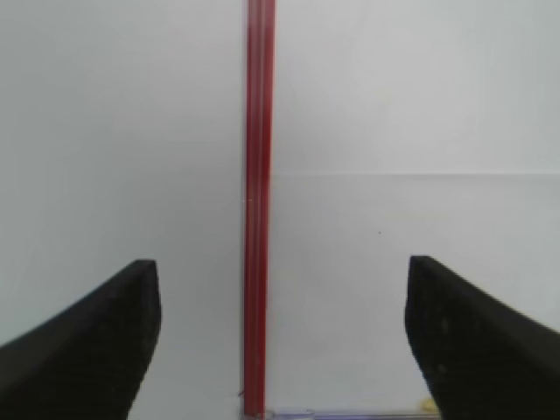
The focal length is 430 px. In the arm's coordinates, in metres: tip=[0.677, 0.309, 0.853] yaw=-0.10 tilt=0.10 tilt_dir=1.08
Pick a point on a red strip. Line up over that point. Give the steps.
Red strip: at (256, 210)
Where the gripper would land: (275, 206)
Gap right in the image ~ -0.008 m
Gap up in the image ~ -0.002 m
Image right, in the arm's axes = (cos(yaw), sin(yaw)) = (cos(-0.10), sin(-0.10)) = (0.995, -0.100)
Image up, in the arm's axes = (-sin(yaw), cos(yaw)) = (0.100, 0.995)
Move = gap right * image right + gap up * image up = -0.008 * (0.995, -0.100) + (-0.002) * (0.100, 0.995) = (-0.008, -0.001) m
Goal = tip + move = (0.677, 0.309) + (-0.008, -0.001) = (0.669, 0.308) m
Distance to move = sqrt((-0.008)**2 + (-0.001)**2) = 0.008 m
Already lined up (within 0.02 m)? 0.008 < 0.02, so yes
